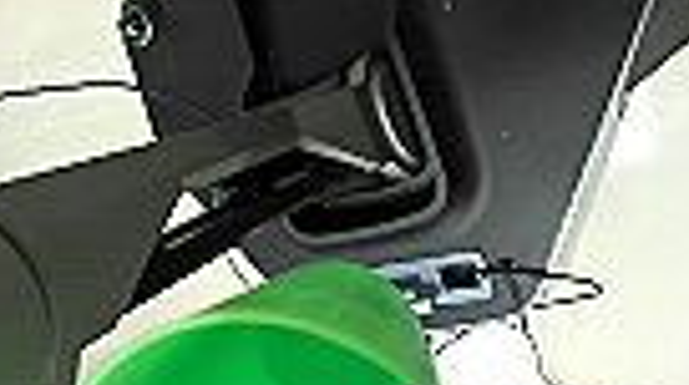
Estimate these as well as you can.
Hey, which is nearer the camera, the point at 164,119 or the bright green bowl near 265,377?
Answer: bright green bowl near 265,377
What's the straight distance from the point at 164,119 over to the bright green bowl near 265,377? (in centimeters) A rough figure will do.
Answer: 57
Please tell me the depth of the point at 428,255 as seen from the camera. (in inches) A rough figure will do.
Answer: 19
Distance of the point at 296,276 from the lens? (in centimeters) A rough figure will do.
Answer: 16
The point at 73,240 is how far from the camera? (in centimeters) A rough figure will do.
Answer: 19
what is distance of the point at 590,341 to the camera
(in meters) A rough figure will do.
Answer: 0.75
